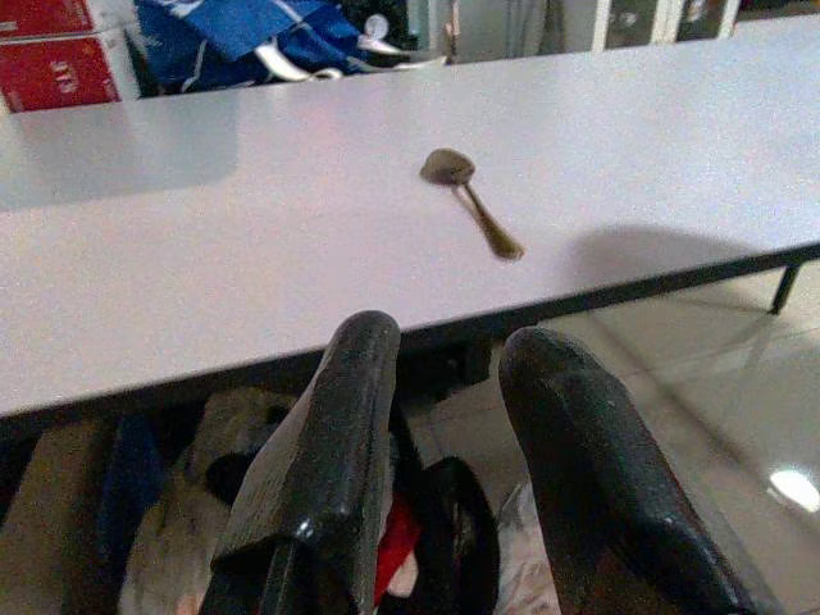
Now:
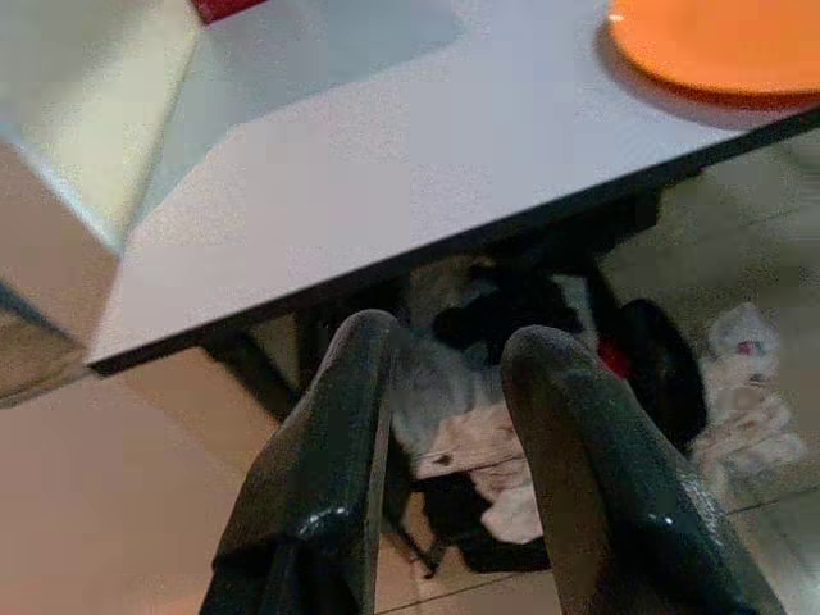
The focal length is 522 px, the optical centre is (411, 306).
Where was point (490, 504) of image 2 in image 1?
out of view
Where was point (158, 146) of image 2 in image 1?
out of view
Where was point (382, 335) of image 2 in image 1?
on the gripper
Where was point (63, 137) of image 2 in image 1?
out of view
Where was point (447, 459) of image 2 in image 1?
out of view
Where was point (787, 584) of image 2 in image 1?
out of view
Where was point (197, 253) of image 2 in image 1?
out of view
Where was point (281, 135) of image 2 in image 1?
out of view
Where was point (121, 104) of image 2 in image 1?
out of view
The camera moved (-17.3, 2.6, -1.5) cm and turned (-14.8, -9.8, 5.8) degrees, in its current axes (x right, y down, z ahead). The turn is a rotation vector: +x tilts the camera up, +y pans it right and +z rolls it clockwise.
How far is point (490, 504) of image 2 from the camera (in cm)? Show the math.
Match in image 1: out of view, so can't triangulate
Estimated depth ~ 71.9 cm
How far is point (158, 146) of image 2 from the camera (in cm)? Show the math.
Match in image 1: out of view, so can't triangulate
Estimated depth ~ 47.6 cm
